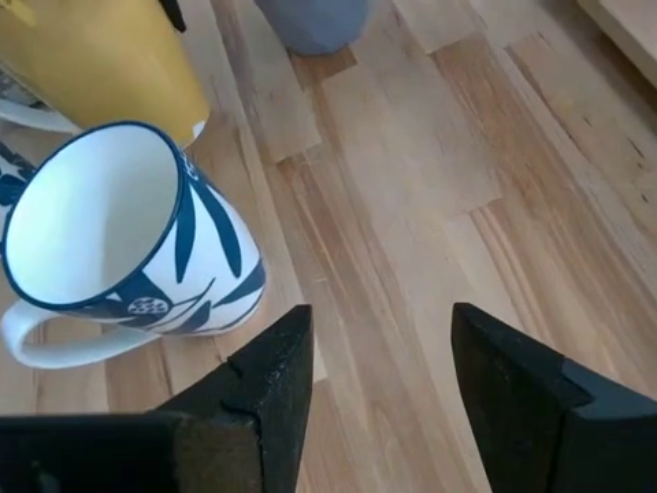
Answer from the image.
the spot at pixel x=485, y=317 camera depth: 0.096 metres
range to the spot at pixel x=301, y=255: 0.268 metres
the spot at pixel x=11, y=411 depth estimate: 0.283 metres
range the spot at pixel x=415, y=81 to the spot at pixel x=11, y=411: 0.334 metres
